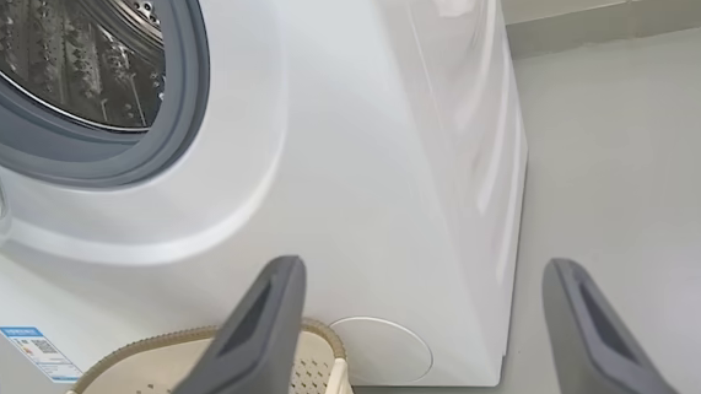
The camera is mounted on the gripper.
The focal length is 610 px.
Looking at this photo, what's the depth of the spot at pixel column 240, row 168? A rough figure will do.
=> Roughly 49 cm from the viewpoint.
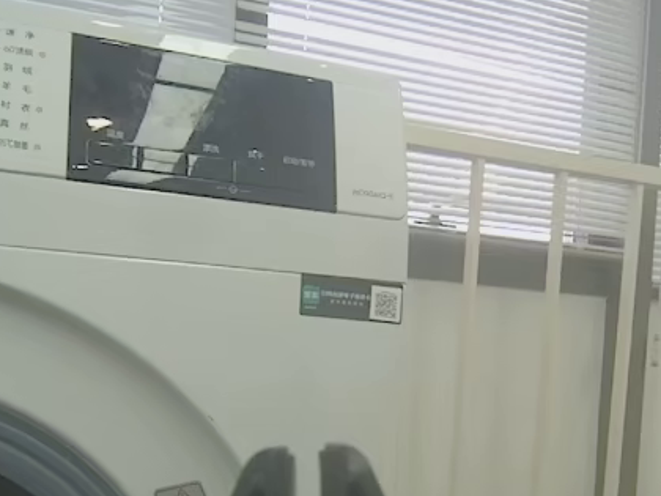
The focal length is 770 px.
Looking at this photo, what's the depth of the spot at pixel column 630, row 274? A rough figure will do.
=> Roughly 151 cm from the viewpoint.
